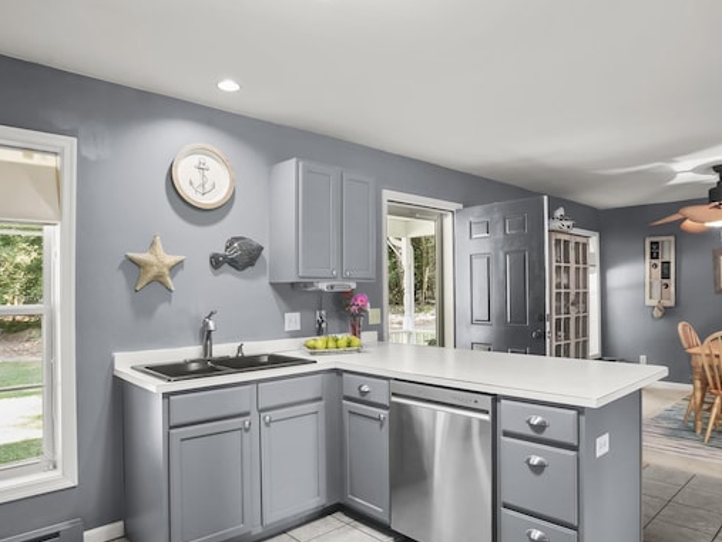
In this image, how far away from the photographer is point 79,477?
8.76 ft

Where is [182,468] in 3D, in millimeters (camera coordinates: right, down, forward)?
(-808, 901, 2408)

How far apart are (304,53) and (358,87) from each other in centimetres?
49

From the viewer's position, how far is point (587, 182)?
5.54 m

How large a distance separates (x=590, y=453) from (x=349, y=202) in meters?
2.17

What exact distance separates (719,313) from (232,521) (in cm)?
628

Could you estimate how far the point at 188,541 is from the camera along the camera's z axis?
2.41m

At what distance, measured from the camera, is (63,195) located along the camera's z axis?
2.65m

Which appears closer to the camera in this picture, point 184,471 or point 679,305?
point 184,471

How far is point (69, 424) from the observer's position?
263 centimetres

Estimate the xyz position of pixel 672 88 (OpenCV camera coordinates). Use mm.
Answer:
(1743, -1018, 2879)

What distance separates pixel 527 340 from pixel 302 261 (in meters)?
2.06

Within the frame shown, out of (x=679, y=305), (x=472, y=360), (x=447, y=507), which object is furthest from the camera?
(x=679, y=305)

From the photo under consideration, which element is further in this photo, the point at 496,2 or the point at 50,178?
the point at 50,178

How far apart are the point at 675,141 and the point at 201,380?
376 cm

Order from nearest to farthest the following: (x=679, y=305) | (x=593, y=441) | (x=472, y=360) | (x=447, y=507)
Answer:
(x=593, y=441) → (x=447, y=507) → (x=472, y=360) → (x=679, y=305)

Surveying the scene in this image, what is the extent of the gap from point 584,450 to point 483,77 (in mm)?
1915

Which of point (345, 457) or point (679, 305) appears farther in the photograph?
point (679, 305)

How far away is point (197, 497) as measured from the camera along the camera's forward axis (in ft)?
8.02

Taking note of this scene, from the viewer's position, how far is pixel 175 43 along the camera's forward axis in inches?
94.4

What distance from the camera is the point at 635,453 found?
89.5 inches

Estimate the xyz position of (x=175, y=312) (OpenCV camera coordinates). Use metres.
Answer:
(-1.05, 0.23, 3.01)

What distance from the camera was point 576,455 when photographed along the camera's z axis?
6.30ft
